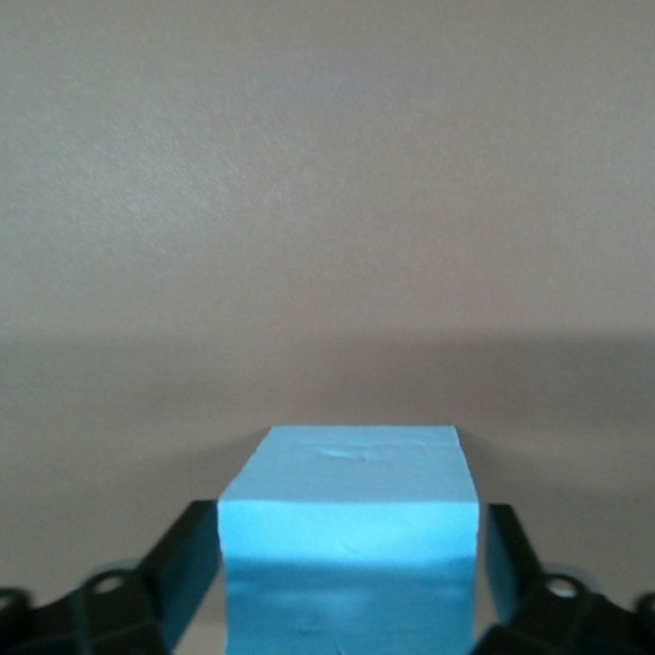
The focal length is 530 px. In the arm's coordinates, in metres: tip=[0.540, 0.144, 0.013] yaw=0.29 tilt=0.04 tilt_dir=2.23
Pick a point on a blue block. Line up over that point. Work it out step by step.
Blue block: pixel (350, 539)
Spot straight below the gripper: (356, 521)
Gap right in the image ≈ 0.002 m
Gap up in the image ≈ 0.018 m (measured parallel to the ground, though from here the point appears below the landing spot)
Image right, in the arm's axes = (cos(yaw), sin(yaw)) = (cos(0.29), sin(0.29)) = (0.958, 0.286)
Image up, in the arm's axes = (-sin(yaw), cos(yaw)) = (-0.286, 0.958)
Move = gap right × image right + gap up × image up = 0.002 × (0.958, 0.286) + 0.018 × (-0.286, 0.958) = (-0.003, 0.018) m
Target = tip + move = (0.540, 0.144) + (-0.003, 0.018) = (0.537, 0.162) m
Distance to move = √((-0.003)² + 0.018²) = 0.018 m
Lined up before moving (within 0.02 m)? 0.018 < 0.02, so yes
